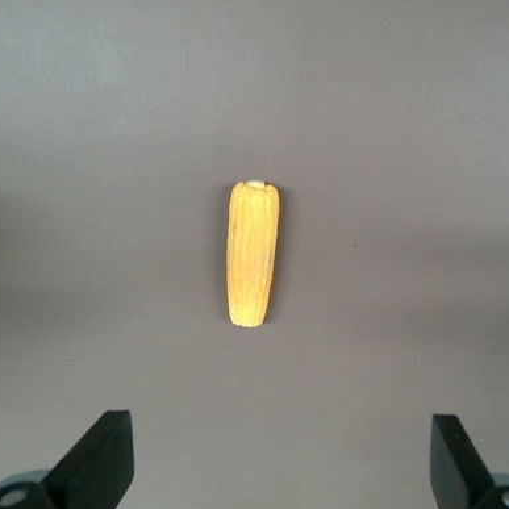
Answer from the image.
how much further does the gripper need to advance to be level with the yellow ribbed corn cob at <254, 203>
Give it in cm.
35.1 cm
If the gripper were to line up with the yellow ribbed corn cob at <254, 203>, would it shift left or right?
left
